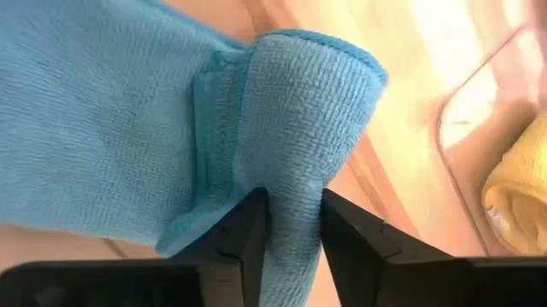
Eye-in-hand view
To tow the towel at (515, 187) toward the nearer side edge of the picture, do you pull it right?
yes
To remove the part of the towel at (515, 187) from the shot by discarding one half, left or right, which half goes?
right
